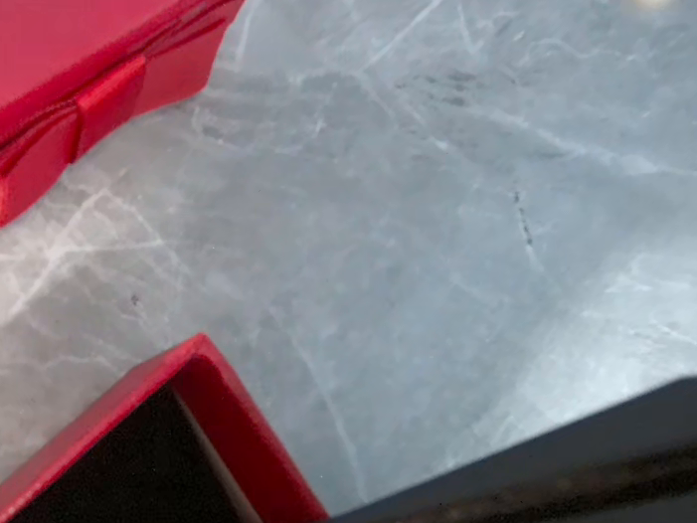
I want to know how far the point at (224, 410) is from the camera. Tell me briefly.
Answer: It's about 10.5cm away.
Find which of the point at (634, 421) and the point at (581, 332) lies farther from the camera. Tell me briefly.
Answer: Looks like the point at (581, 332).
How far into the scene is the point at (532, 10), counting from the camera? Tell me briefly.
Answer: Roughly 21.7cm.
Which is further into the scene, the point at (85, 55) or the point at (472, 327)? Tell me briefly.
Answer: I think the point at (472, 327).
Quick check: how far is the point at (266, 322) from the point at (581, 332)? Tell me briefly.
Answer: I get 8.7cm.
